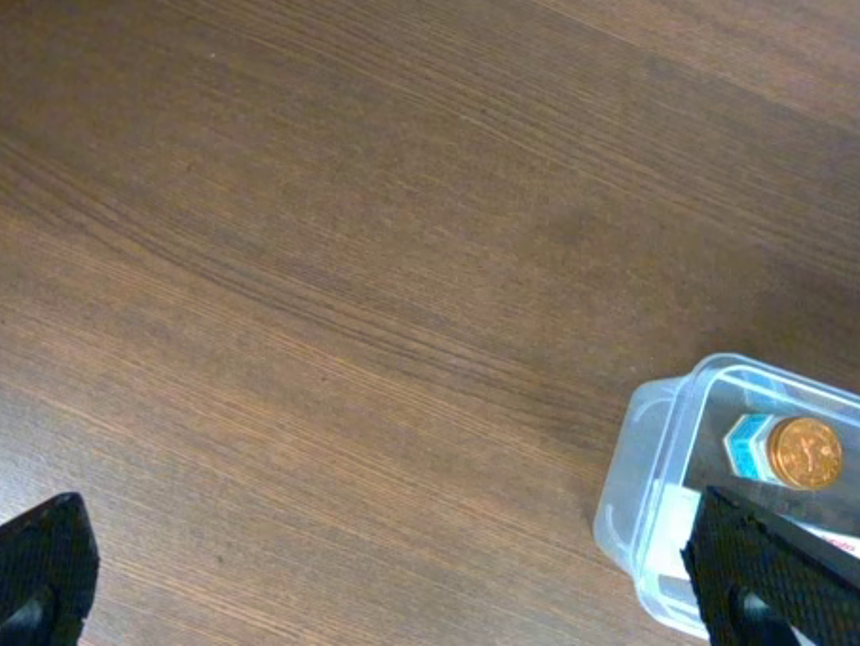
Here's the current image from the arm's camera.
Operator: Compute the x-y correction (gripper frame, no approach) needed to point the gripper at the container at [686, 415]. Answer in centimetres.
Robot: Right: 14.1 cm and down: 10.8 cm.
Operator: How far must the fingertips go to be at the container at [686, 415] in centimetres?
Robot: 25.0 cm.
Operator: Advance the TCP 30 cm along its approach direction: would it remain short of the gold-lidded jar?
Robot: No.
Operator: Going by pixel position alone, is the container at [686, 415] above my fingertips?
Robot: Yes.
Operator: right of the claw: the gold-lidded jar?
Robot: Yes.
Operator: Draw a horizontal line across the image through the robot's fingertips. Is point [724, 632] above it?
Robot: No.
